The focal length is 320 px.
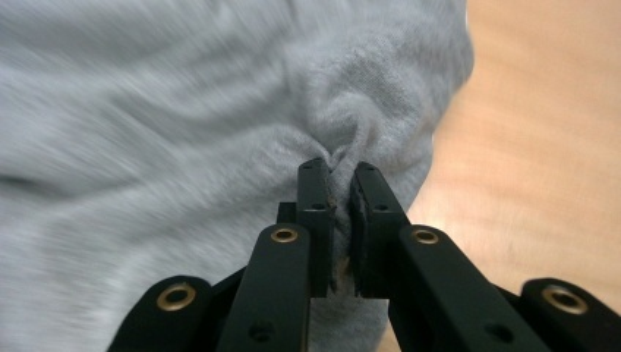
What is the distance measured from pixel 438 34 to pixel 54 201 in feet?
0.560

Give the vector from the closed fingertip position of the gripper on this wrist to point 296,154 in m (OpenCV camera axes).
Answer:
(-0.014, -0.015, 0.012)

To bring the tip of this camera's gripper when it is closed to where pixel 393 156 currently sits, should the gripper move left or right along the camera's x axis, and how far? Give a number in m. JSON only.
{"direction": "right", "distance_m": 0.024}

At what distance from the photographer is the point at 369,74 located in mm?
133

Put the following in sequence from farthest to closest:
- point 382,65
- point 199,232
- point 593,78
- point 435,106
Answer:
1. point 593,78
2. point 435,106
3. point 382,65
4. point 199,232

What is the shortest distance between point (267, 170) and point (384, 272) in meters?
0.057

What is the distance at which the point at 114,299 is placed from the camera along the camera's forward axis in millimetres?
96

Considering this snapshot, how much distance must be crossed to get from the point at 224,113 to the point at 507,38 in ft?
0.559

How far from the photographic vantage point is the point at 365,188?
0.091 m

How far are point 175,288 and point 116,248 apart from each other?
0.054 meters

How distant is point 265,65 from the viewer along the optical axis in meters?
0.147

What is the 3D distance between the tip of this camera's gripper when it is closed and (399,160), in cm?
3.4

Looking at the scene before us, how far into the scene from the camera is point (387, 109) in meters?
0.133

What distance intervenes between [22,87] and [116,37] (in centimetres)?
4.0

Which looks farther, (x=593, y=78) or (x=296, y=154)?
(x=593, y=78)

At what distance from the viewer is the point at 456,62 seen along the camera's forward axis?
0.522 feet

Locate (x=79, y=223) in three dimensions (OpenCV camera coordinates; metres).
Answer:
(-0.075, 0.016, 0.102)

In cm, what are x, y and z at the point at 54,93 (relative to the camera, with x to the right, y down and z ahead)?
(-9.9, -3.2, 12.2)

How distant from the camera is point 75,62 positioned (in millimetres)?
131

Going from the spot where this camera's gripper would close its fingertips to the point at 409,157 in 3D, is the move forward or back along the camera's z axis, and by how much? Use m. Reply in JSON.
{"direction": "forward", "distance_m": 0.021}

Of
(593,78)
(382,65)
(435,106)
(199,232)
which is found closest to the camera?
(199,232)

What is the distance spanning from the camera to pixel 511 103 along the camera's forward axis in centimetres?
16.9

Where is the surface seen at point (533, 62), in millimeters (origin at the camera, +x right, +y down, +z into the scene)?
(129, -65, 182)

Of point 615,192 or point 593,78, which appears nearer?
point 615,192

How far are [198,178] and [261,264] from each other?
0.064 m

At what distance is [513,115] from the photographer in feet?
0.546

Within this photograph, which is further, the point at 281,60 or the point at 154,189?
the point at 281,60
